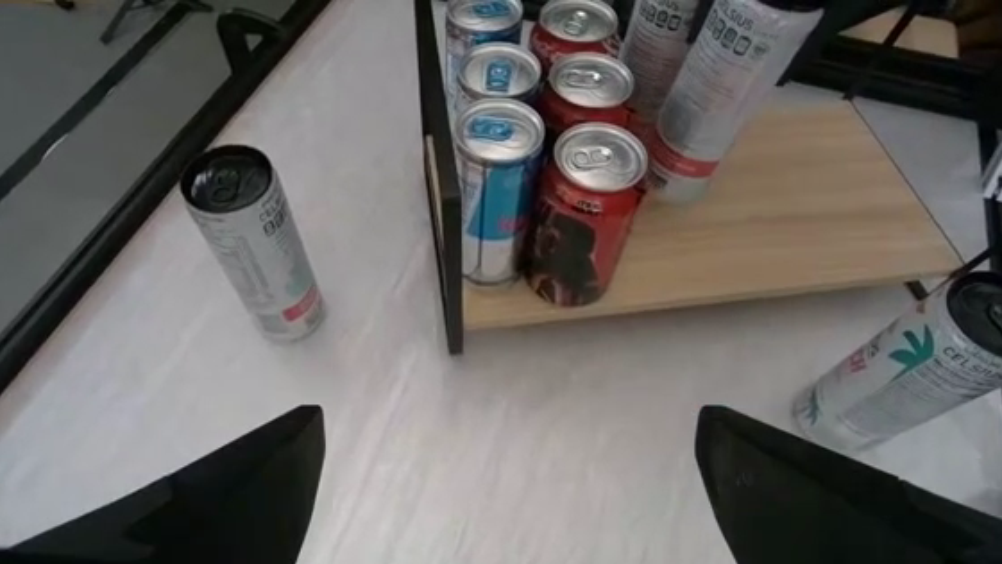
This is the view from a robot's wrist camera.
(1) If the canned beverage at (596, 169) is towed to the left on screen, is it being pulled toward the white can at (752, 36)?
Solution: No.
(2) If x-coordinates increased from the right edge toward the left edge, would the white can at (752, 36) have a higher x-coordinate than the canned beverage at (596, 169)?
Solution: No.
